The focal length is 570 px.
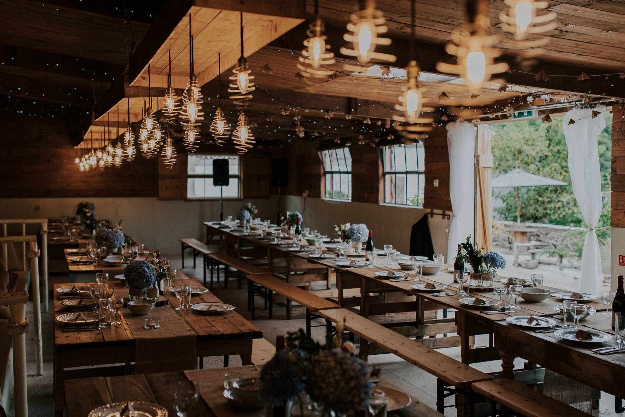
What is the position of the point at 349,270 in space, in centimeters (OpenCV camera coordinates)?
(38, 65, 600)

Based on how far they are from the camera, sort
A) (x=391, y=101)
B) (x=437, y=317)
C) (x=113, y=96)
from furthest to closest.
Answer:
1. (x=391, y=101)
2. (x=437, y=317)
3. (x=113, y=96)

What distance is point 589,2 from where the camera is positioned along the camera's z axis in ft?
12.5

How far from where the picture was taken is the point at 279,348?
1865 mm

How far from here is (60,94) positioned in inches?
394

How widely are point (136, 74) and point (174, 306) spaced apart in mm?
1835

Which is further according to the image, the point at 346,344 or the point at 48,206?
the point at 48,206

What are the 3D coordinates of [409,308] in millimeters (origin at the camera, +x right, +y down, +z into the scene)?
(993, 1030, 5919)

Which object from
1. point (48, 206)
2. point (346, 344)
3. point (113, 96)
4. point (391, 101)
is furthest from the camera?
point (48, 206)

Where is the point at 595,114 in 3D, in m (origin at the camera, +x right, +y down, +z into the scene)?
(3.21, -1.07, 6.52)

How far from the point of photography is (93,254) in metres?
6.42

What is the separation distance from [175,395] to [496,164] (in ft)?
59.5

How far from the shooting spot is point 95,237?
6939mm

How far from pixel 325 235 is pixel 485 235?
175 inches

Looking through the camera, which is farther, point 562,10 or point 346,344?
point 562,10

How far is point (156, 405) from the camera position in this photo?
7.38ft

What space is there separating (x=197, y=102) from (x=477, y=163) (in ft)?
19.7

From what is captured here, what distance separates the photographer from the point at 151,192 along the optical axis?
14.4 m

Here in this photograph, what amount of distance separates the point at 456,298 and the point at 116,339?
103 inches

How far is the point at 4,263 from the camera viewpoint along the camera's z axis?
209 inches

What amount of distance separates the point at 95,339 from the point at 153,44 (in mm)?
1858

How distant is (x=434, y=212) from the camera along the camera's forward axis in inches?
370

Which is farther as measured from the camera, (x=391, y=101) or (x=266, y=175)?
(x=266, y=175)
